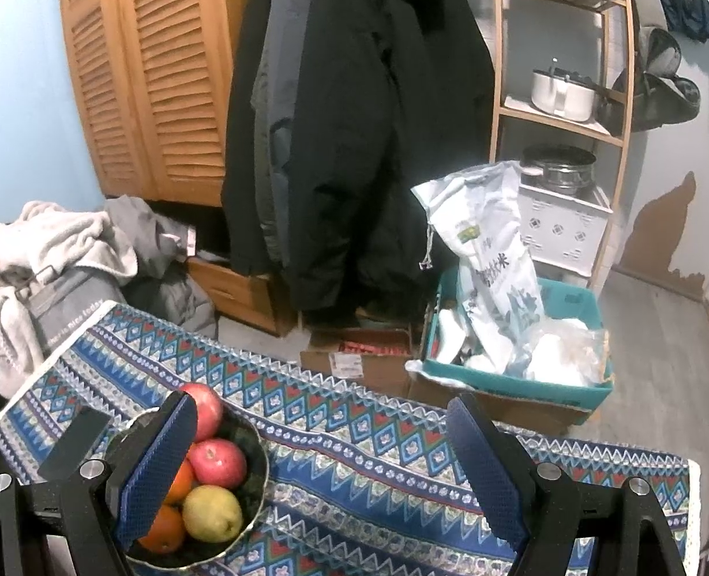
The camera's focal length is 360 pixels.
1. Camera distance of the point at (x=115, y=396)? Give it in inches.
roughly 18.6 inches
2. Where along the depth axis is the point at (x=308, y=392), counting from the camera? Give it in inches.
roughly 19.0 inches
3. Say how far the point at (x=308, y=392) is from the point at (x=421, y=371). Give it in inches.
roughly 7.9 inches
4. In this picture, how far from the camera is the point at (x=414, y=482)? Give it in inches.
roughly 14.9 inches
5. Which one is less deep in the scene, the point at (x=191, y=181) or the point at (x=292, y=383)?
the point at (x=292, y=383)
